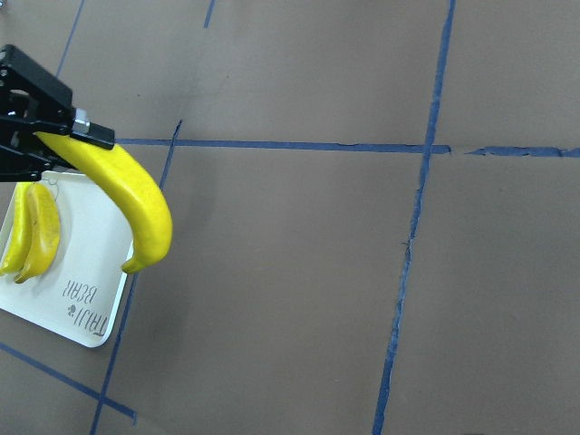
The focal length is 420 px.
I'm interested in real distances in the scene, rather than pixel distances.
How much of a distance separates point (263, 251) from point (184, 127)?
264mm

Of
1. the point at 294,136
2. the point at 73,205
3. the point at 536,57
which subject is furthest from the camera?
the point at 73,205

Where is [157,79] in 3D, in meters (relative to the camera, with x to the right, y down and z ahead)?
(-0.234, -0.239, 0.732)

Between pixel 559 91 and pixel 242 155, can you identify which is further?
pixel 242 155

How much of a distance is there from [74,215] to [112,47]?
34.1 centimetres

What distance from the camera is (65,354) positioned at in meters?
0.670

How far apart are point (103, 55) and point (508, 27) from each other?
72.4 centimetres

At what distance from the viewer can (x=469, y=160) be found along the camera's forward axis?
1.466ft

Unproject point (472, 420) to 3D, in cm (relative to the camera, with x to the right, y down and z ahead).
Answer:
(16.9, 19.0, 38.9)

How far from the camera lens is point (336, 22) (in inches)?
22.68

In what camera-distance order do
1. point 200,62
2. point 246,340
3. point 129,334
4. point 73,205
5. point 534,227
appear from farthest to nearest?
point 73,205
point 200,62
point 129,334
point 246,340
point 534,227

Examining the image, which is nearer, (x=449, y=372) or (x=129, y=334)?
(x=449, y=372)

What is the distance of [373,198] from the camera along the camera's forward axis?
487 millimetres

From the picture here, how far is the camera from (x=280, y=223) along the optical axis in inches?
21.25

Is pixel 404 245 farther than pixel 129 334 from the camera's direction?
No

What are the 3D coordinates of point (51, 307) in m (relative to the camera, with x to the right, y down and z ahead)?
(-0.409, 0.156, 0.712)

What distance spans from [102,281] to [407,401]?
49.2cm

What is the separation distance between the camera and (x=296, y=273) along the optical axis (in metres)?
0.511

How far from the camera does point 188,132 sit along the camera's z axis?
66.1 cm

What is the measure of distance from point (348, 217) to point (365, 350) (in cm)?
15.1

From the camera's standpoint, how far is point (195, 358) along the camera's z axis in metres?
0.553

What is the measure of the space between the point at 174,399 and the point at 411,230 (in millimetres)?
376

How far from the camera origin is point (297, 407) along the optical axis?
1.543 ft
